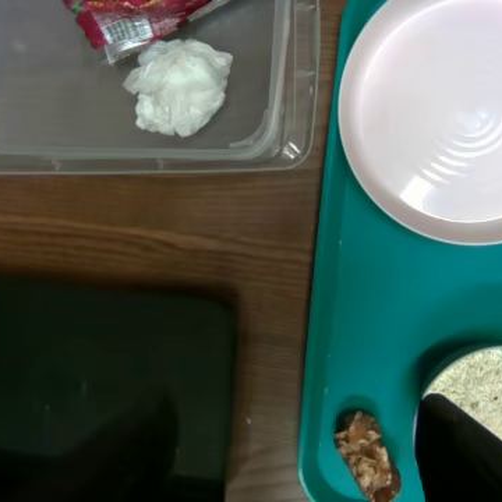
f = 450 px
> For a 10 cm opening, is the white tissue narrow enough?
yes
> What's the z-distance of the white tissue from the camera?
30.3 cm
